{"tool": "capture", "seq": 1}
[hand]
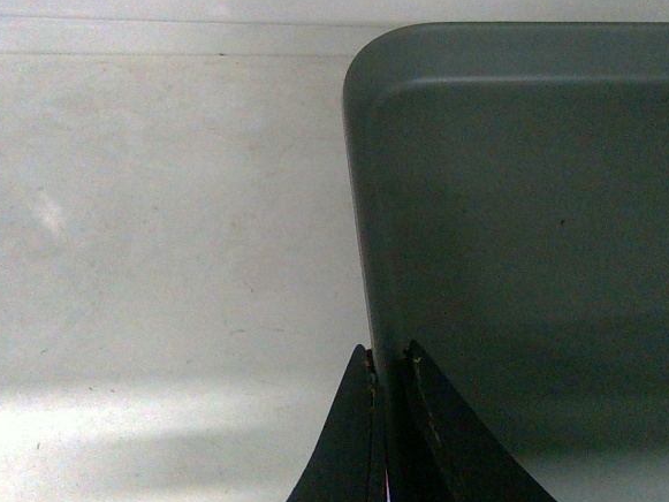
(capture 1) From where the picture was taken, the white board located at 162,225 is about 21.0 cm away.
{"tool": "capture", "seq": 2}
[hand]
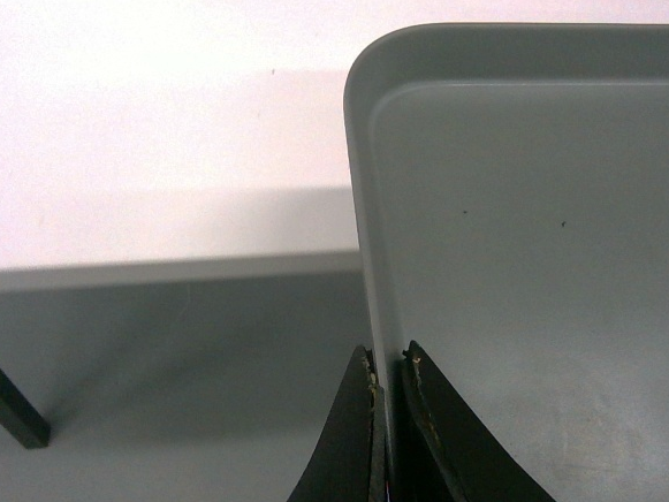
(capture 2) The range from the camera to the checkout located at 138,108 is 26.0 cm.
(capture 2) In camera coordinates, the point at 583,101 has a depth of 15.2 cm.
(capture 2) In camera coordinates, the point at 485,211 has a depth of 12.7 cm.
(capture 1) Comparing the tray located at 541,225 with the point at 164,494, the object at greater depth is the point at 164,494.
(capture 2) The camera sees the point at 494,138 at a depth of 14.1 cm.
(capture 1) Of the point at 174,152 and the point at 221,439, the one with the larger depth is the point at 174,152.
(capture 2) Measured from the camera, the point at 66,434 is 84.6 cm away.
